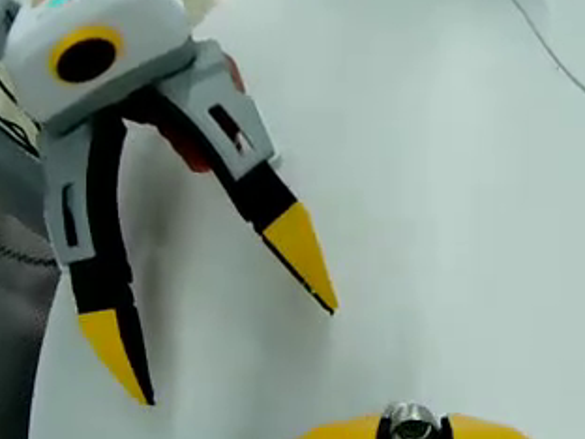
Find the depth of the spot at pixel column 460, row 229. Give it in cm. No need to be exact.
22 cm
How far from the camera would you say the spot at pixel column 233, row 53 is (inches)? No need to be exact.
12 in
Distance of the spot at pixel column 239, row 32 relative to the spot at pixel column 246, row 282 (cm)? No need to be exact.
23 cm
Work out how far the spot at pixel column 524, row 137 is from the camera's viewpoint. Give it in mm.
236 mm
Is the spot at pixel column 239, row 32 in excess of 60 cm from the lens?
No
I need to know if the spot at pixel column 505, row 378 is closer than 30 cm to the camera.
Yes
